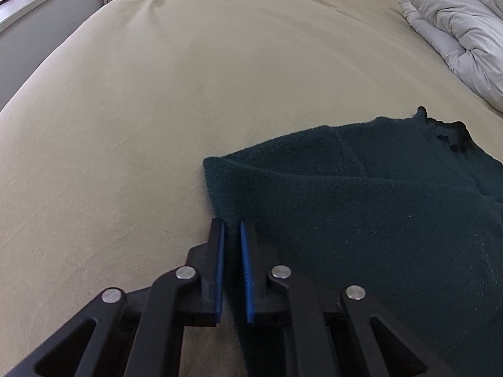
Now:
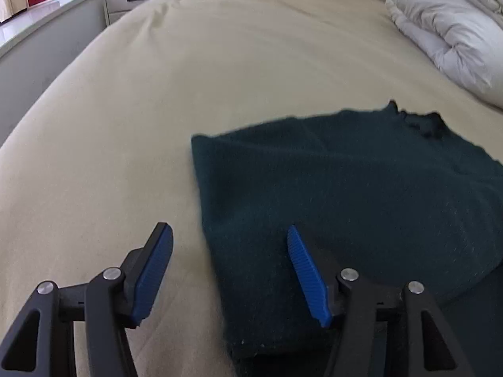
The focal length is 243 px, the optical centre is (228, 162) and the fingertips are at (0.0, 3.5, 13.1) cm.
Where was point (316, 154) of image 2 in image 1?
[354, 179]
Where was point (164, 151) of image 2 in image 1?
[167, 171]
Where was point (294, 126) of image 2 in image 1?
[328, 138]
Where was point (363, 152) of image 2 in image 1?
[401, 171]
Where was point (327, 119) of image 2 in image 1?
[363, 129]
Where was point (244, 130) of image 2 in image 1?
[268, 143]
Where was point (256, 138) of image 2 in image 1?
[283, 153]
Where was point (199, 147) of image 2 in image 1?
[214, 171]
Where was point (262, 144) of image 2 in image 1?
[292, 167]
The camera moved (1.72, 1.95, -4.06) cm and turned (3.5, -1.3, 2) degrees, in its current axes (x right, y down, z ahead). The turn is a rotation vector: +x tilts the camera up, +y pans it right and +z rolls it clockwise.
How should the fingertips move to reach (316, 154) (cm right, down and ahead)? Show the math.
Match in image 1: (354, 179)
Lens distortion: too large to triangulate
Depth ≈ 17.1 cm
Right of the camera ≈ 6.4 cm
Down from the camera ≈ -0.6 cm
From the fingertips = (right, down, depth) - fingertips = (6.4, -0.6, 17.1) - (0.0, 3.5, 13.1) = (6.4, -4.1, 4.0) cm
Between the fingers? no
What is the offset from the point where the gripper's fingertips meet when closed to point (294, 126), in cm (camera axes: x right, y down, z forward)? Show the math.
Match in image 1: (328, 138)
Lens distortion: too large to triangulate
Depth ≈ 19.6 cm
Right of the camera ≈ 5.5 cm
Down from the camera ≈ -3.0 cm
From the fingertips = (right, down, depth) - fingertips = (5.5, -3.0, 19.6) - (0.0, 3.5, 13.1) = (5.5, -6.5, 6.5) cm
Between the fingers? no
